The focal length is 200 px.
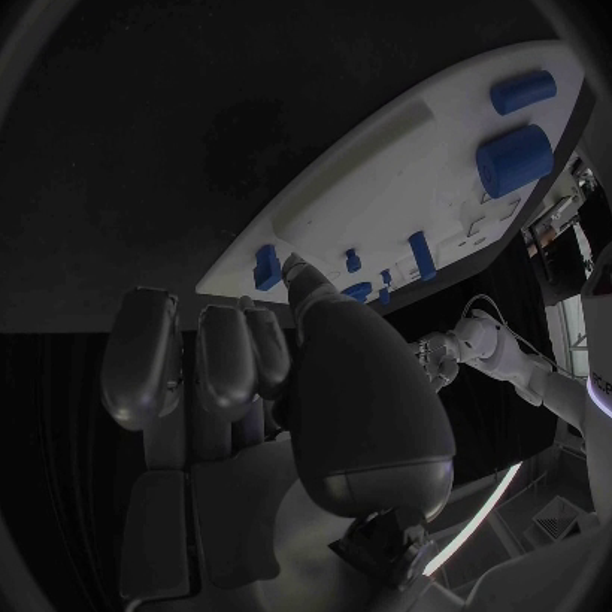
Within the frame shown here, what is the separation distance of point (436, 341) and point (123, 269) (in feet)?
1.79

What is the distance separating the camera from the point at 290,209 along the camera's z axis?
12.0 cm

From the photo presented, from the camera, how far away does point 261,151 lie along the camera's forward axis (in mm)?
95

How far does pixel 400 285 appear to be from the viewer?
411 millimetres

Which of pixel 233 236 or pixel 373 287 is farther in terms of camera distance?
pixel 373 287

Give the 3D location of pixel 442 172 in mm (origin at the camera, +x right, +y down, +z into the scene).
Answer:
(107, -84, 124)

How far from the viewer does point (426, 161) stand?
9.8 centimetres

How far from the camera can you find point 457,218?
196 mm

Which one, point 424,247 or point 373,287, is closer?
point 424,247

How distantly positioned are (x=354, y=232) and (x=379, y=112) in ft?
0.24

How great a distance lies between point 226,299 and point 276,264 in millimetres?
111

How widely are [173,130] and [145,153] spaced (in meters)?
0.02

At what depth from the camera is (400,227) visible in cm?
16.3

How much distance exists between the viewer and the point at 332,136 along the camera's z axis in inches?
3.88

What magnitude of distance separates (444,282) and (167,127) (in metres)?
0.70

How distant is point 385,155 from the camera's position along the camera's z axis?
9.1 cm

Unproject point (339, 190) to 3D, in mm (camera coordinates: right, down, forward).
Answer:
(19, -53, 107)

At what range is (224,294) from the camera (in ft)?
0.70

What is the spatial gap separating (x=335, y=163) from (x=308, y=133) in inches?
0.79

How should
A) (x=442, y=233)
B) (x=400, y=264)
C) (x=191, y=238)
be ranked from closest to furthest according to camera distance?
(x=191, y=238)
(x=442, y=233)
(x=400, y=264)

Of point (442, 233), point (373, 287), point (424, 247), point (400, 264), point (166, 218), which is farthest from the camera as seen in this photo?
point (373, 287)

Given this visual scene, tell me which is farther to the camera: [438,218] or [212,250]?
[438,218]

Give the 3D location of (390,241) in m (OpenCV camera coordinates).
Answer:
(0.080, -0.050, 0.179)
